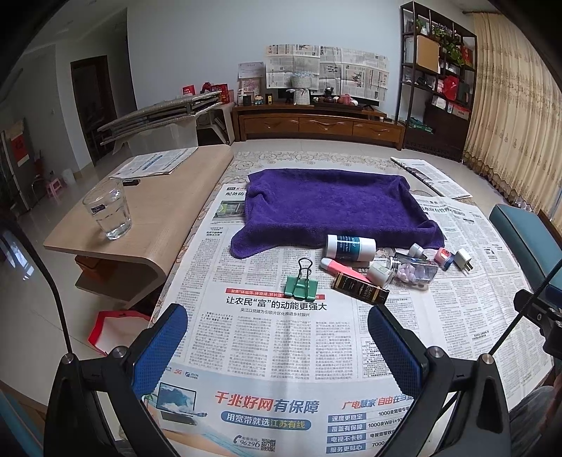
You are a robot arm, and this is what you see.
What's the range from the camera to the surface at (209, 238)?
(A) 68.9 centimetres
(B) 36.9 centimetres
B
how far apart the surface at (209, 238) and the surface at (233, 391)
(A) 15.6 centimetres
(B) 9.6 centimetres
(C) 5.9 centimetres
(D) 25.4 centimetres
D
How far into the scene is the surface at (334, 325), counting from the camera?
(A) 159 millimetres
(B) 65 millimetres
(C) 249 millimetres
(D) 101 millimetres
C
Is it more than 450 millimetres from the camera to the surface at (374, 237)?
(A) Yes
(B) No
B
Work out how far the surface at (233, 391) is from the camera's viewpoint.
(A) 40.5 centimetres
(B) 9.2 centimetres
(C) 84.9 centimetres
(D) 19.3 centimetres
D
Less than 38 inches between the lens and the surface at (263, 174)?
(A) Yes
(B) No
A
